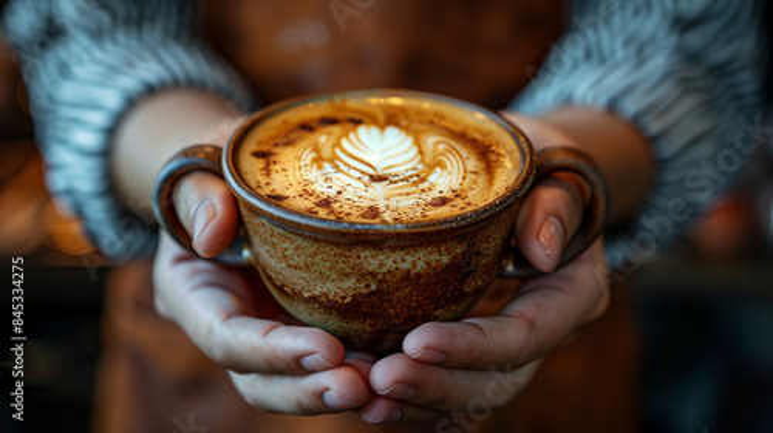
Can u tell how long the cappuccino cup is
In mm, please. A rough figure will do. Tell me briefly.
Estimated 155 millimetres.
